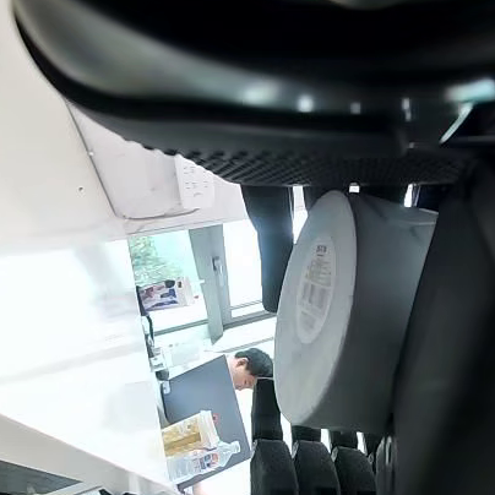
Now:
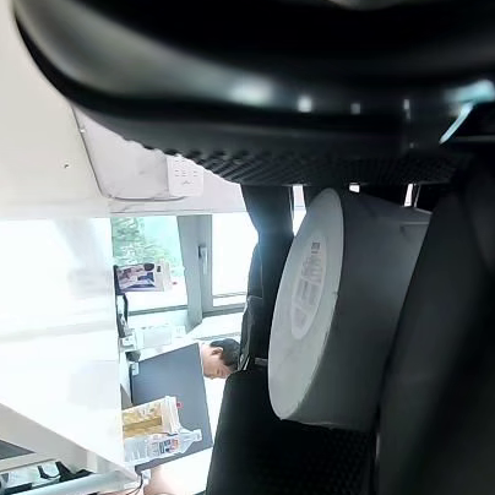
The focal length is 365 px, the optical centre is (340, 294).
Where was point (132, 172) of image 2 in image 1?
[143, 190]
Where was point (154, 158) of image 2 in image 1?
[164, 172]
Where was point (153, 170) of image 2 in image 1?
[164, 186]
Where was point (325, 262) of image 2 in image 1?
moved
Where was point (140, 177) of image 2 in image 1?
[151, 194]
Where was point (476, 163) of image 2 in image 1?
on the gripper
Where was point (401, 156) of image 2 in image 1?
on the gripper
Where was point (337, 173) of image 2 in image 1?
on the gripper
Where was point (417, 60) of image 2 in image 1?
on the gripper
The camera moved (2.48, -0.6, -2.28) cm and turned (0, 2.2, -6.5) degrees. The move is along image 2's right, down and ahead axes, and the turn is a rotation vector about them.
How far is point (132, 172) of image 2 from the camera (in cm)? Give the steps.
Same point in image 1: (143, 190)
Lens distortion: small
With the camera's turn undone = (143, 190) rotated by (0, -2.2, 6.5) degrees = (138, 165)
Parallax in y = 165 − 172 = -7 px, too small to triangulate
Depth by eye ≈ 82.2 cm
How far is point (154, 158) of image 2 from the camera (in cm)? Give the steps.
Same point in image 1: (164, 172)
Lens distortion: small
With the camera's turn undone = (164, 172) rotated by (0, -2.2, 6.5) degrees = (162, 149)
Parallax in y = 149 − 158 = -9 px, too small to triangulate
Depth by eye ≈ 80.8 cm
